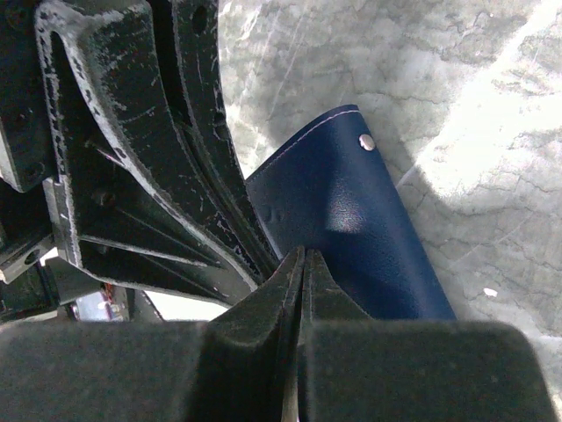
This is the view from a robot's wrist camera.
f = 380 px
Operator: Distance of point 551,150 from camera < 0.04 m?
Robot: No.
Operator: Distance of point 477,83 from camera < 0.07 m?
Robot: No.
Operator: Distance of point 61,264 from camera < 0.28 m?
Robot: No.
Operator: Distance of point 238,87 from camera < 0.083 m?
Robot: No.
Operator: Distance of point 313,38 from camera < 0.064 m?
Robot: No.
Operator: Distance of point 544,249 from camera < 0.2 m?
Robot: Yes.
